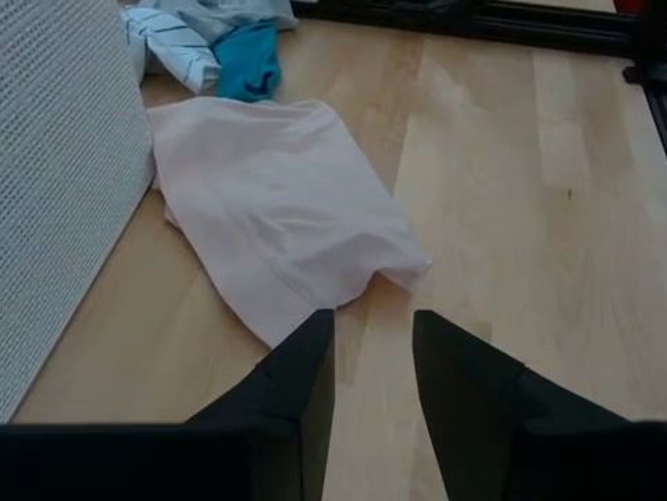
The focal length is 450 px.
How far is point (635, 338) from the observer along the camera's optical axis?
0.303 m

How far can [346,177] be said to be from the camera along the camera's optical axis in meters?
0.396

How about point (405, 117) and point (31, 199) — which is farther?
point (405, 117)

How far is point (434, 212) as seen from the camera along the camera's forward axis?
1.229 feet

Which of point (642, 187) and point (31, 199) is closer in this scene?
point (31, 199)

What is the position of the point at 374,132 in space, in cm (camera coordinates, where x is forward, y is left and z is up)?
(43.9, -4.0, 11.4)

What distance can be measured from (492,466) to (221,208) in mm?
317

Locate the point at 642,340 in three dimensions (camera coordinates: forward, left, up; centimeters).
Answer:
(30.3, -21.1, -6.1)

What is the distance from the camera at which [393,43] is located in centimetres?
54.9

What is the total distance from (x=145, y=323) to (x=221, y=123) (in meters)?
0.195

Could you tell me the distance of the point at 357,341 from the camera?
30.0cm

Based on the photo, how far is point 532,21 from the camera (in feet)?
1.825

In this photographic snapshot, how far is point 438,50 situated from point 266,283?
38.5 cm

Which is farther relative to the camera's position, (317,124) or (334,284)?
(317,124)

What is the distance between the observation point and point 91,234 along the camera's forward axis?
1.020 ft

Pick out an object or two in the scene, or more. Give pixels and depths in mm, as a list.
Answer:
- pink garment (284, 195): 368 mm

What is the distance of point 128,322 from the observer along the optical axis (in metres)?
0.306

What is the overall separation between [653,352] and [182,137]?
39.4 centimetres
